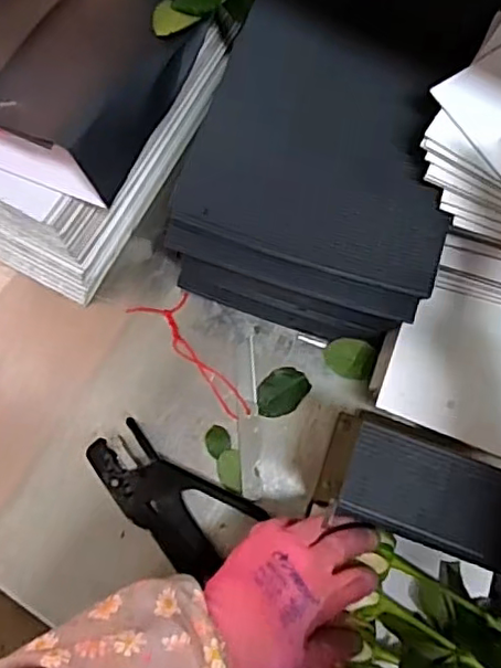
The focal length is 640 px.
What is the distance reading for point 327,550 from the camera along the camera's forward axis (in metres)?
0.50

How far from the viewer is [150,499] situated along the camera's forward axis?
1.921 feet

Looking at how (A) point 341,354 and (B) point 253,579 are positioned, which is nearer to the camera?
(B) point 253,579

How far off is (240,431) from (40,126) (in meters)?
0.32

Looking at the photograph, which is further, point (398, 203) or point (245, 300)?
point (245, 300)

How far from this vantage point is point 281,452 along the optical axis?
0.62 m

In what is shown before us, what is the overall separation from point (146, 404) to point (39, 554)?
158mm

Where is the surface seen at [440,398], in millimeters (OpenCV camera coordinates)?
(157, 51, 538)

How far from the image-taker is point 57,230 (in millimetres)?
546

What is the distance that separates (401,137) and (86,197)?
0.27 meters

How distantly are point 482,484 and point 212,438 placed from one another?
267 millimetres

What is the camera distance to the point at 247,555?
49.4 centimetres

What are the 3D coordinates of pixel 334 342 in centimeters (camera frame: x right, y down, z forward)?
(8.3, 0.7, 63.5)

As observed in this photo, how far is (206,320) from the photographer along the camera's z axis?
0.65 meters

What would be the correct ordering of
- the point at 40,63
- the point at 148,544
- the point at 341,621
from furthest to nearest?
the point at 148,544 > the point at 341,621 > the point at 40,63

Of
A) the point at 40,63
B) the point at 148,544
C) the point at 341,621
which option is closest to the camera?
the point at 40,63

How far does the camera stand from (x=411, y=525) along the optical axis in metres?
0.41

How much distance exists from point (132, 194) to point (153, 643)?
0.39 meters

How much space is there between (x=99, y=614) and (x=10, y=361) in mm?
278

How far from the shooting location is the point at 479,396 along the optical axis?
0.54m

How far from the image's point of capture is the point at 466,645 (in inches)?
20.93

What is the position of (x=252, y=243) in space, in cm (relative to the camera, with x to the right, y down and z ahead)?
(0.1, -7.1, 49.2)
